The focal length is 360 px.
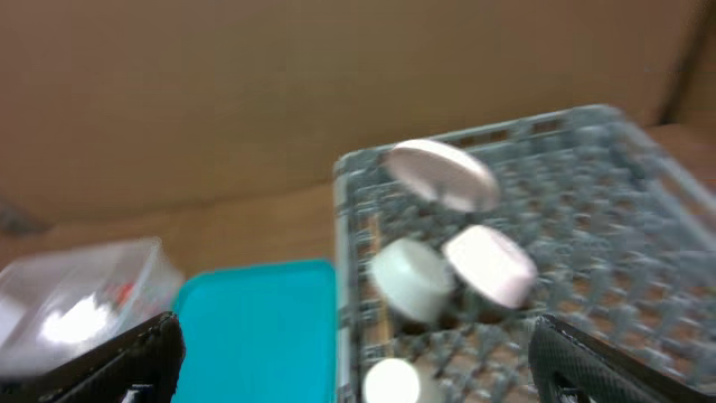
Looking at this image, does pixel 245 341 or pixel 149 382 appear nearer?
pixel 149 382

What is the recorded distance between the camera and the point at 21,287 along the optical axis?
26.70 inches

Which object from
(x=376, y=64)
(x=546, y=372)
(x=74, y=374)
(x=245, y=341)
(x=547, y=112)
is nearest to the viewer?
(x=74, y=374)

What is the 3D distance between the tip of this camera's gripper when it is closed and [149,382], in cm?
4.9

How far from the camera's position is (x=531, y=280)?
44.5 cm

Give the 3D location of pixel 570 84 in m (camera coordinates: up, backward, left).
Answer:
(0.210, -0.655, -0.392)

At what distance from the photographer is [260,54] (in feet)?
1.990

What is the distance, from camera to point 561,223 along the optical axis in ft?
1.848

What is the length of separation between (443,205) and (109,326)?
603mm

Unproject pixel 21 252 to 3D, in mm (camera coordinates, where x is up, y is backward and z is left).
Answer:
(-128, -881, 816)

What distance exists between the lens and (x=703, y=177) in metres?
0.585

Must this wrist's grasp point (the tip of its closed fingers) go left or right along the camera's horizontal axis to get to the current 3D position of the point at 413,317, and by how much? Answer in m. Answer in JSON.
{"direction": "right", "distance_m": 0.072}

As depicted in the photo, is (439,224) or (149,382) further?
(439,224)

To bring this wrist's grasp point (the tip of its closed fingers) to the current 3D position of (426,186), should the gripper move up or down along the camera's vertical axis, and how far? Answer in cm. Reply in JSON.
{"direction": "up", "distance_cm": 5.8}

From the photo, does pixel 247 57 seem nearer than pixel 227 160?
Yes

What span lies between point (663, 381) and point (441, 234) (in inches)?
21.90

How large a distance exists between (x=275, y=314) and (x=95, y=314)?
12.70 inches

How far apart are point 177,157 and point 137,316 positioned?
331 mm

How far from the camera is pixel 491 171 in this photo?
671 mm

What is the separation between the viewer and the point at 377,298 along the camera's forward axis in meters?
0.565

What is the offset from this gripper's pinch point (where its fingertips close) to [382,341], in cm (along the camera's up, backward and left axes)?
(-16.6, -41.8, -3.9)

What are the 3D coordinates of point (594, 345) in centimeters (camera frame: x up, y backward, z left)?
(-3.0, -7.4, -4.9)

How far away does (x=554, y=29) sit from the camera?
59.0 centimetres

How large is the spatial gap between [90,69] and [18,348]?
20.23 inches

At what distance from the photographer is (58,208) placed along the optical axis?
2.802ft

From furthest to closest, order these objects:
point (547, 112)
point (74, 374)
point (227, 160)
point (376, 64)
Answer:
point (227, 160) > point (547, 112) > point (376, 64) > point (74, 374)

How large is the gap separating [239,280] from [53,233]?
0.616 m
